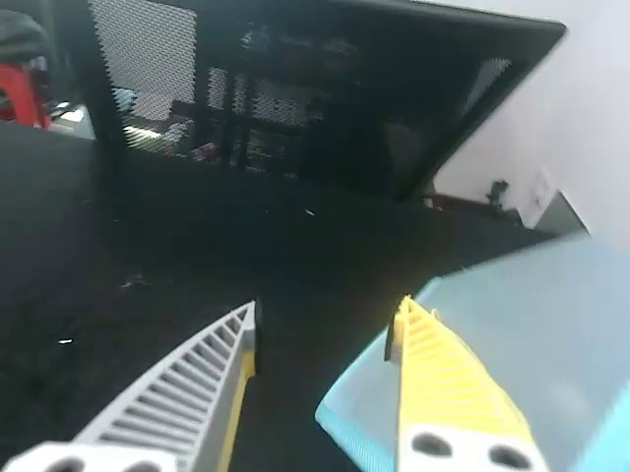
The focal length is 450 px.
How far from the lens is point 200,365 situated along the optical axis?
100 mm

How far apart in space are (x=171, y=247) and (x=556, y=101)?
142.8 cm

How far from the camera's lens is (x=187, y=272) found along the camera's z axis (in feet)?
1.210

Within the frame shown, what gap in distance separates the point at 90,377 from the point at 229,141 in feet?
1.027

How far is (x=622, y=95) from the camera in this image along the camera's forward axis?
122.2 cm

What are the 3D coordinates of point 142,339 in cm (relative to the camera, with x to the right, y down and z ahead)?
(-11.2, 7.5, 30.9)

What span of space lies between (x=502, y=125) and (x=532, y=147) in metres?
0.127

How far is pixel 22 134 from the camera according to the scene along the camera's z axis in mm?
503

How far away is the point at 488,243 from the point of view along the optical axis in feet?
1.549

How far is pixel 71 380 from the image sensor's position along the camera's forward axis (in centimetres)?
27.8

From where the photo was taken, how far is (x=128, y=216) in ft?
1.363

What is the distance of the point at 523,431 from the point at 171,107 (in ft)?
1.594

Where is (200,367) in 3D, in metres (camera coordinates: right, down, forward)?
(-0.023, 0.030, 0.100)

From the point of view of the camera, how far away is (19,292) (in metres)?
0.326

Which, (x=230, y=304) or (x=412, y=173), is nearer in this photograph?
(x=230, y=304)

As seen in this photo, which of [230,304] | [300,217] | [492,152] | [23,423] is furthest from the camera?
[492,152]

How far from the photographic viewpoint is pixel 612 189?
1.238m

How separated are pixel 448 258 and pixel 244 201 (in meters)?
0.214

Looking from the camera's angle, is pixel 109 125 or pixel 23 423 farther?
pixel 109 125

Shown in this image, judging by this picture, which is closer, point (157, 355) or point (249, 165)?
point (157, 355)

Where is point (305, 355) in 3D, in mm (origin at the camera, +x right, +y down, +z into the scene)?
(1, 90, 321)

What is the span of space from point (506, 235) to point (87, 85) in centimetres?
47.9

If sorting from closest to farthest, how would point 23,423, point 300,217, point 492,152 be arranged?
point 23,423 < point 300,217 < point 492,152
